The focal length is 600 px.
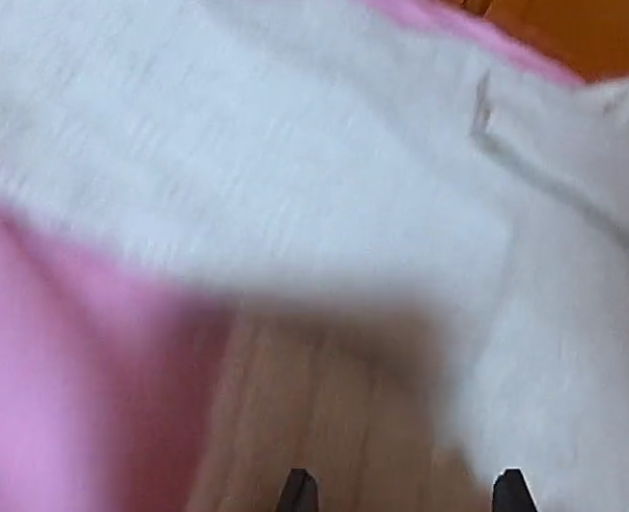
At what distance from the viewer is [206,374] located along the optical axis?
144 mm

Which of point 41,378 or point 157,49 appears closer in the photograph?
point 41,378

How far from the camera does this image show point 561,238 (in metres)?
0.22

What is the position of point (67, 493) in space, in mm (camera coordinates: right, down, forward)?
(-56, 49, 115)

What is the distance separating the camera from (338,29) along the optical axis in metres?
0.27

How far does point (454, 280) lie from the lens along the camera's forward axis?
18.5cm

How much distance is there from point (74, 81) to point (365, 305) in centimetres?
13.3

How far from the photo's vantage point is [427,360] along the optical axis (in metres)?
0.16

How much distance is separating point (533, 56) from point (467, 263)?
30.7 cm

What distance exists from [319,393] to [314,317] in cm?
2.6

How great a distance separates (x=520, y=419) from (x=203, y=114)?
146mm

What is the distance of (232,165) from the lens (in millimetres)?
195

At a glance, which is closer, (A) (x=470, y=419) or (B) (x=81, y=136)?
(A) (x=470, y=419)

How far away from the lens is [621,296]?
0.21 m

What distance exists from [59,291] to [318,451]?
0.265 feet

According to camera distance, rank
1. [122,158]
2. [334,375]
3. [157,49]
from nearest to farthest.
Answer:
[334,375], [122,158], [157,49]

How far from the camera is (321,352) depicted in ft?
0.52

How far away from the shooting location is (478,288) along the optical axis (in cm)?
18.7

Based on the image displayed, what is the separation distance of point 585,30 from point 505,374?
0.38m

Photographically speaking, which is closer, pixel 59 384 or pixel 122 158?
pixel 59 384

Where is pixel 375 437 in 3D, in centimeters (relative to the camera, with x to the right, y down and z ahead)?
(1.5, 4.5, 14.2)

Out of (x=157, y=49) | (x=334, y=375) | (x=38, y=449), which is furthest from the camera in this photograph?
(x=157, y=49)

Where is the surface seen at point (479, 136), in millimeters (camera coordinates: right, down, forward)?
(70, -53, 247)
